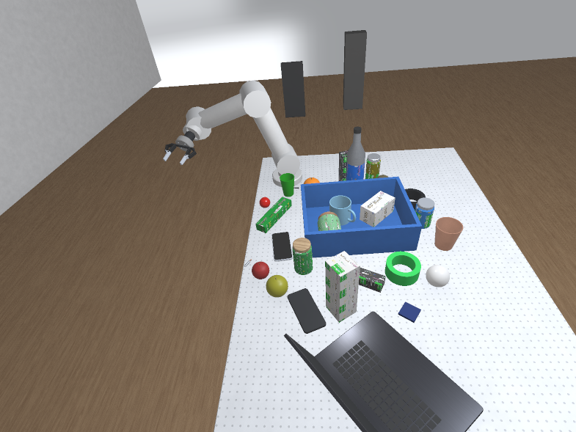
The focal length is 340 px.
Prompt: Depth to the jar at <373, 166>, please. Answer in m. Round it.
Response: around 1.5 metres

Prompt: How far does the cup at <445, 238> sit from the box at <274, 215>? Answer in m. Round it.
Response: around 0.6 metres

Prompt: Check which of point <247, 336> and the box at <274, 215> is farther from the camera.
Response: the box at <274, 215>

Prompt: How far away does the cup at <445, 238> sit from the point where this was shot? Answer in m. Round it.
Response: around 1.2 metres

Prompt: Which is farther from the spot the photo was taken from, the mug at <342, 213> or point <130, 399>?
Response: point <130, 399>

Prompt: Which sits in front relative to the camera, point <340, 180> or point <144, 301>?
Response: point <340, 180>

